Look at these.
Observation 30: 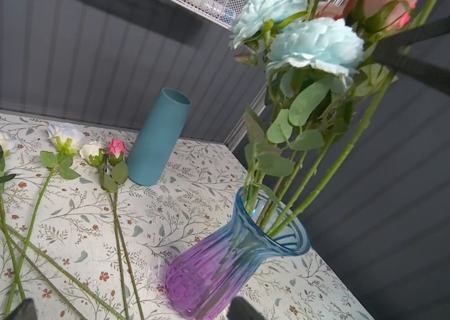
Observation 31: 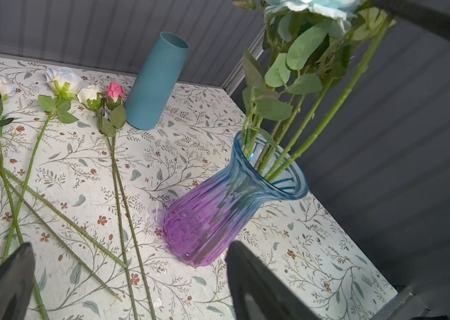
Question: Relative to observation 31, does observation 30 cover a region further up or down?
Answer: Up.

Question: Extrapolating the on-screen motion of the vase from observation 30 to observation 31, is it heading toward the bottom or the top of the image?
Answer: The top.

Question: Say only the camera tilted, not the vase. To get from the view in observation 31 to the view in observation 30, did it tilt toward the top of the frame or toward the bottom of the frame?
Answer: Toward the top of the frame.

